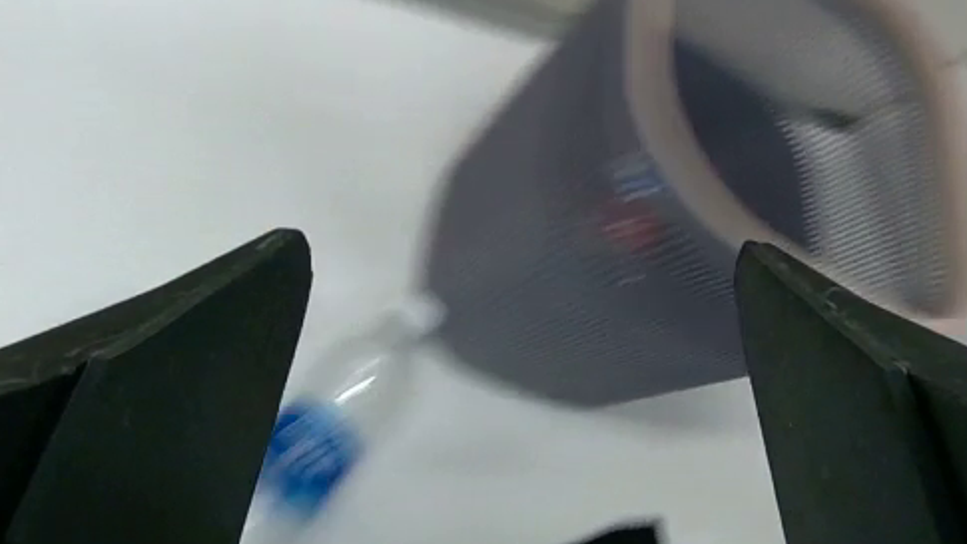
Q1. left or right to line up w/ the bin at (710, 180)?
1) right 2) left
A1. 1) right

